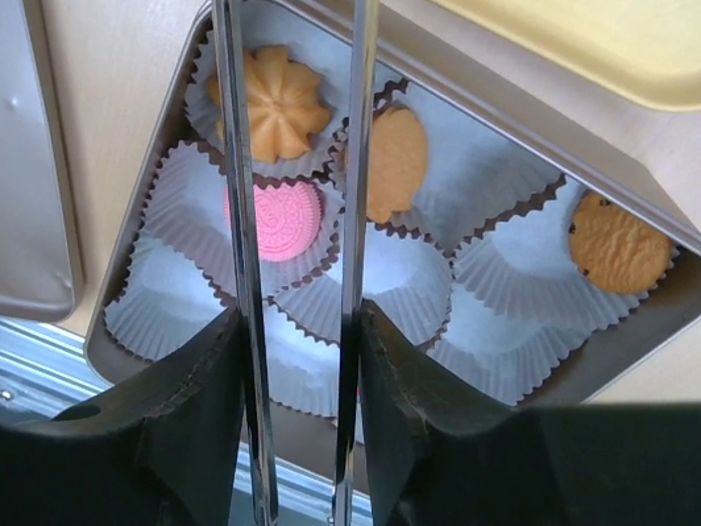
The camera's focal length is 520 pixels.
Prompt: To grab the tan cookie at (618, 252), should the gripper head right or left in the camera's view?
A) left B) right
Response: B)

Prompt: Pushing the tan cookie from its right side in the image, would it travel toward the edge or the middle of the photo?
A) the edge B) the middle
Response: B)

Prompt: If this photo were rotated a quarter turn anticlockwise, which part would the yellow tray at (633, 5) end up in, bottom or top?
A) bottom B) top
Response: B)

